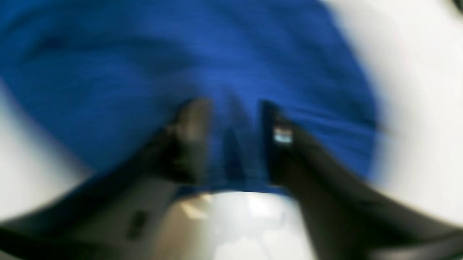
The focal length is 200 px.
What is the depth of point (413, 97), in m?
0.203
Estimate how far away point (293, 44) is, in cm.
16.6
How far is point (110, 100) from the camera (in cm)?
14.2
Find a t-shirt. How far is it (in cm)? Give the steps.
Position in the image: (181, 65)
Edges: (14, 96), (372, 96)
Apparent size = 372 - 14 = 358 px
True size ≈ 28.2 cm
Distance from the camera = focal length · true size / apparent size = 200 · 28.2 / 358 = 15.8 cm
